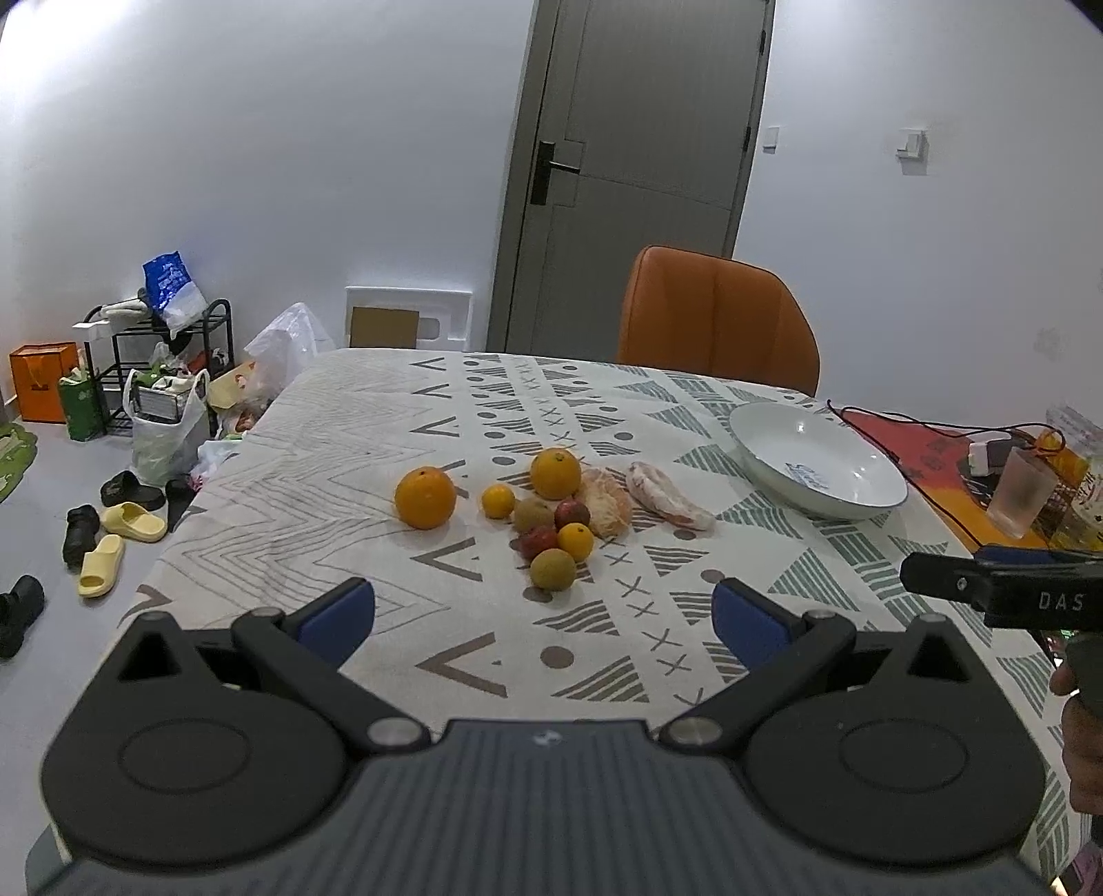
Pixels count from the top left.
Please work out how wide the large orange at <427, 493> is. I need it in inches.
1.6
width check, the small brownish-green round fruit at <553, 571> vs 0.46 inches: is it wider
Yes.
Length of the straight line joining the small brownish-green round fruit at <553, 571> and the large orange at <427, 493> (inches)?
3.8
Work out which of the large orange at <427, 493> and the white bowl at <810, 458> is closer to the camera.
large orange
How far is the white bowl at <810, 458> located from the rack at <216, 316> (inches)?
75.3
